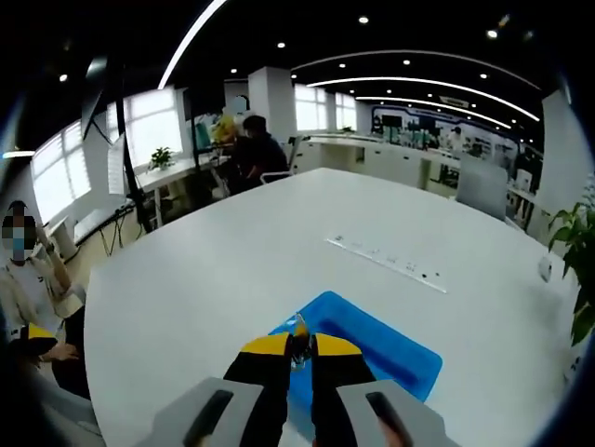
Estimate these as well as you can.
Q1. How much distance separates the camera from pixel x=213, y=165? Reply in plain English.
A1. It's roughly 1.89m from the lens.

Q2. Pixel x=411, y=247 is how far from pixel x=158, y=224? Reply in plain English.
A2. It comes to 2.06m.

Q3. What's the distance between pixel x=213, y=165 and pixel x=371, y=298? Reply in plain English.
A3. Straight line: 2.12m.

Q4. Which has the larger distance to the camera, pixel x=411, y=247 or pixel x=359, y=78? Reply in plain English.
A4. That would be pixel x=359, y=78.

Q5. Does the camera see pixel x=231, y=88 from a shorter distance than pixel x=178, y=221? Yes or no?
A5. no

Q6. For pixel x=371, y=298 and pixel x=158, y=224, whose distance to the camera is larger? Reply in plain English.
A6. Pixel x=158, y=224 lies farther out.

